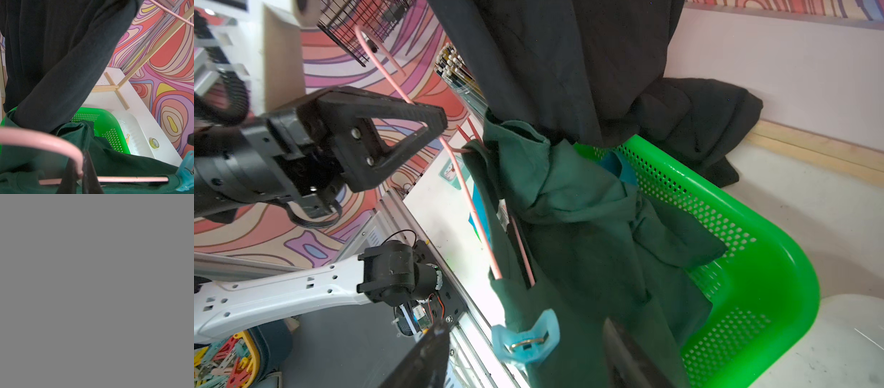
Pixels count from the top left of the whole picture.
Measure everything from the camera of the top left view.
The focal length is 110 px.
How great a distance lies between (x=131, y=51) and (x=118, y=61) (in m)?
0.114

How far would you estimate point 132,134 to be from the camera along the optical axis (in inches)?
22.13

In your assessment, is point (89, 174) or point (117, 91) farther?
point (117, 91)

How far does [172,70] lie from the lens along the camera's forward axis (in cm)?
75.5

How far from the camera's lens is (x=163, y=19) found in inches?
30.34

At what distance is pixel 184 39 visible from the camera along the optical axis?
0.710m

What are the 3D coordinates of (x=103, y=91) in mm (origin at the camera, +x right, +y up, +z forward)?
(35, 32, 668)

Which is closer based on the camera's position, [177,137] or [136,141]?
[136,141]

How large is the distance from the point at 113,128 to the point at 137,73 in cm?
61.9

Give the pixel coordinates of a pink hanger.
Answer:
[6,134]

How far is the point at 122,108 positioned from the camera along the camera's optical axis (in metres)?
0.665

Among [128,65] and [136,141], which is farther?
[128,65]

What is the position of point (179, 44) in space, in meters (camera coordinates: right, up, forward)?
(0.467, 0.290, 0.727)

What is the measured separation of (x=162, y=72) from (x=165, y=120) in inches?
11.45

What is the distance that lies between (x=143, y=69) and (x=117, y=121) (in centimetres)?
59.2

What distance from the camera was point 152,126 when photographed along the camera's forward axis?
714 mm

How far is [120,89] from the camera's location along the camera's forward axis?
2.504ft

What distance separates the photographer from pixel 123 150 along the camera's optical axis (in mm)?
393
